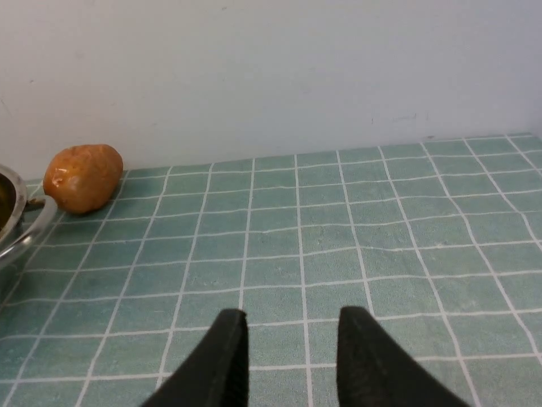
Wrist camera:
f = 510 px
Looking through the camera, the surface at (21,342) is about 37 cm away.
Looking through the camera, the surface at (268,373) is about 32 cm away.
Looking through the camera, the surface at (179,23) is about 52 cm away.
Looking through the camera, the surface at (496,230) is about 43 cm away.
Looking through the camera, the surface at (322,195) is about 51 cm away.
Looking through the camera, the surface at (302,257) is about 43 cm away.
